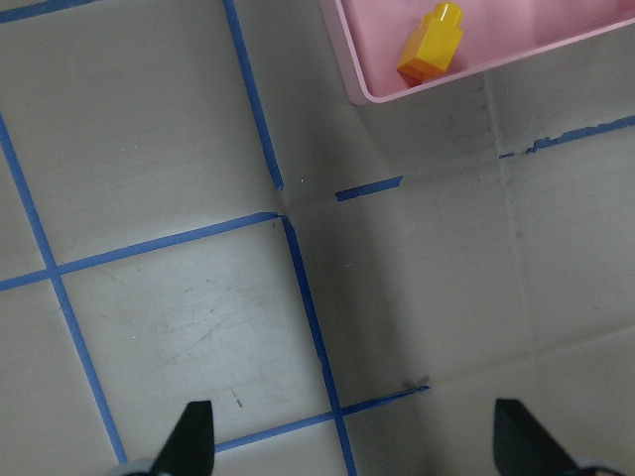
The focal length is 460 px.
> Camera distance of pixel 455,252? Tell me briefly.
The depth of pixel 455,252 is 0.512 metres.
> Depth estimate for pixel 523,197, please. Tell me briefly.
The range from the camera to pixel 523,197 is 0.510 metres.
> From where the camera stands, is pixel 590,210 or pixel 240,27 closer? Answer in a sentence.
Comparing pixel 590,210 and pixel 240,27, the smaller distance from the camera belongs to pixel 240,27.
> Tell me how far into the scene pixel 6,336 sits, measured from the camera. Tell me briefly.
The image puts pixel 6,336 at a depth of 0.471 metres.
> how far away is pixel 119,219 from the camera in this shot
Tell me briefly.
Pixel 119,219 sits 0.465 metres from the camera.
